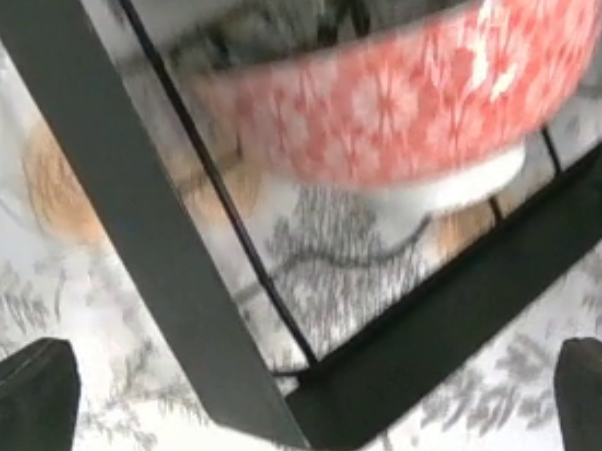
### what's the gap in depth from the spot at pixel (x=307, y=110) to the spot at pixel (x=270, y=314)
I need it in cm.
7.9

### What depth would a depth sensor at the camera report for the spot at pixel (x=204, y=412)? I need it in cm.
28.7

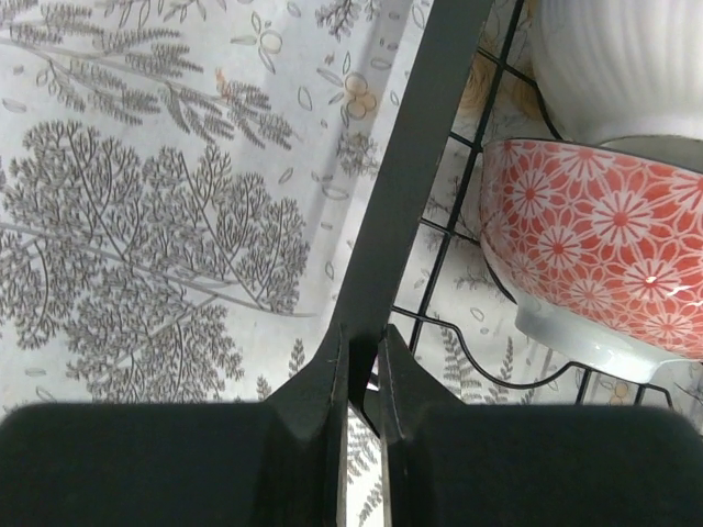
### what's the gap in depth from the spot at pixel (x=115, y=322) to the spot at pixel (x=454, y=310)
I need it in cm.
4.1

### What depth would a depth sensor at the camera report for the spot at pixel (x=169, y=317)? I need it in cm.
18.1

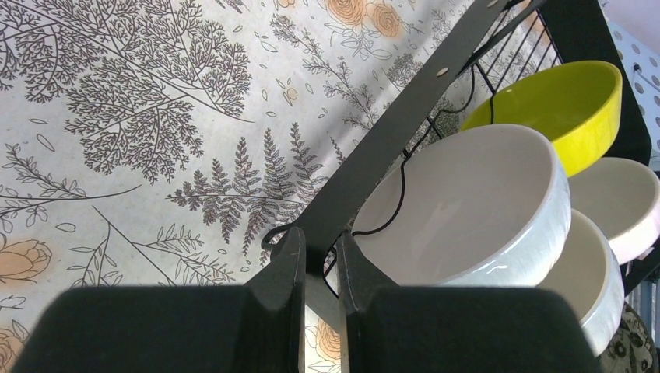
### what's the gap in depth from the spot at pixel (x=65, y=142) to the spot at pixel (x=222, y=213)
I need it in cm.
3.6

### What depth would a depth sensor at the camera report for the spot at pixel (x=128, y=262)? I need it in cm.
16.2

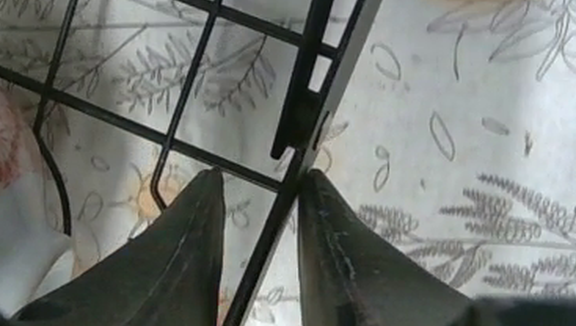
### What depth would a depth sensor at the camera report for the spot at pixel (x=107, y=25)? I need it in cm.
19.1

